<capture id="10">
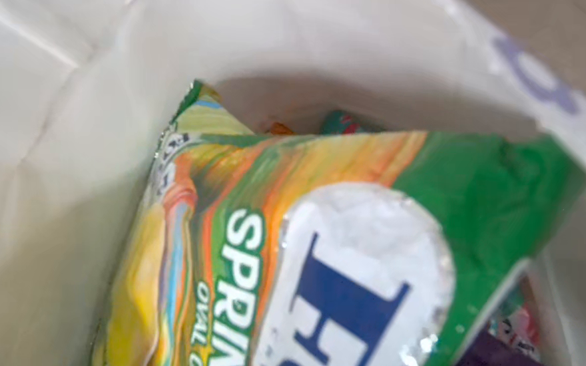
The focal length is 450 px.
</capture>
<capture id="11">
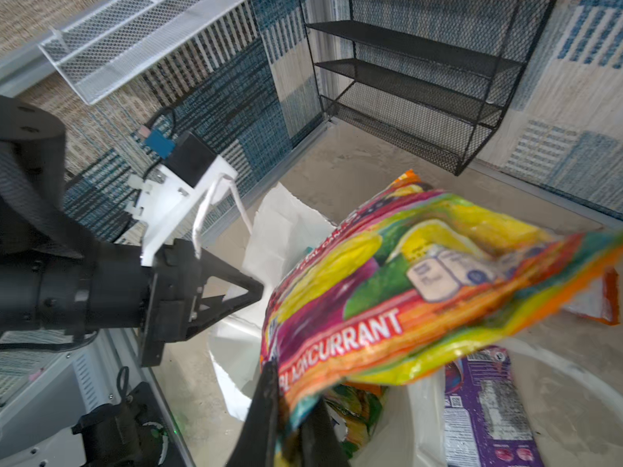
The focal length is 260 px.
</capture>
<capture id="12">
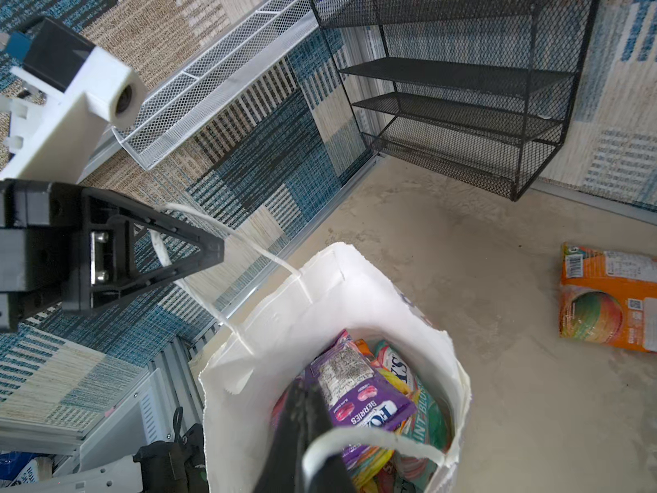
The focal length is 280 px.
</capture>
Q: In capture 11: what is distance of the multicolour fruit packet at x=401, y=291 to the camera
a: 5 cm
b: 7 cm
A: b
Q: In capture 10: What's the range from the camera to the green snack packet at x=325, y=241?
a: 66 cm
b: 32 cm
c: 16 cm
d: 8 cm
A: d
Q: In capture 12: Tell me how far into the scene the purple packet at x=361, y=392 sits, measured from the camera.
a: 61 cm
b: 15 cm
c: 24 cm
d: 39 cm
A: c
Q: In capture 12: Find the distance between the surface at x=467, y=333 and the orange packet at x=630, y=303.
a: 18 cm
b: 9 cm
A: a
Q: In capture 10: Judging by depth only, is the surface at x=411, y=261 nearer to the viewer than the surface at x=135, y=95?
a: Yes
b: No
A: a
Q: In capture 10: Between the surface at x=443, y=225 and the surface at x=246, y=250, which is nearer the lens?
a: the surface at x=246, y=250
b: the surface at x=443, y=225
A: b
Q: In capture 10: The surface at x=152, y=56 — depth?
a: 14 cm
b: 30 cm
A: a
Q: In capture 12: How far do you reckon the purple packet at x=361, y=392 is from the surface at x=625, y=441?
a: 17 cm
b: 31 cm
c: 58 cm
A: b
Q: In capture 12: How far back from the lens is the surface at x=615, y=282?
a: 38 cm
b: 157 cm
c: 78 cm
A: a
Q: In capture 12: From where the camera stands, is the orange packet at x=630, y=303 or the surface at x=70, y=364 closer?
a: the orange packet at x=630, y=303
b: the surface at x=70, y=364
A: a
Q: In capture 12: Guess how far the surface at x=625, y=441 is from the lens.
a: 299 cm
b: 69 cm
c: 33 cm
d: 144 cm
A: c
